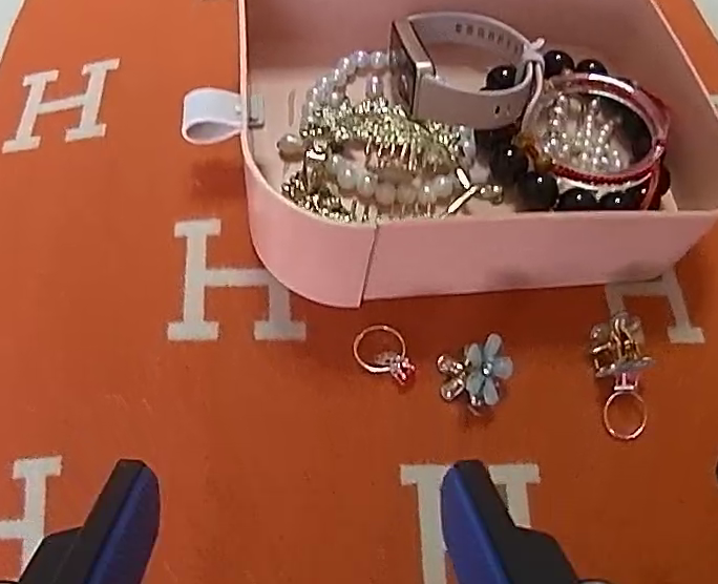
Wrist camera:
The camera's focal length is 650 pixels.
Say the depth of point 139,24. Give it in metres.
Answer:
0.269 m
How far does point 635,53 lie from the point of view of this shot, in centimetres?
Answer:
25.8 cm
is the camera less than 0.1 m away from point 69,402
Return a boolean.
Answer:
false
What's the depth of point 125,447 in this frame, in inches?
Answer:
7.3 in
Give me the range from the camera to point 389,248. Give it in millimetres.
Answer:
184 mm
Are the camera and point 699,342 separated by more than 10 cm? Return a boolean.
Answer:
true
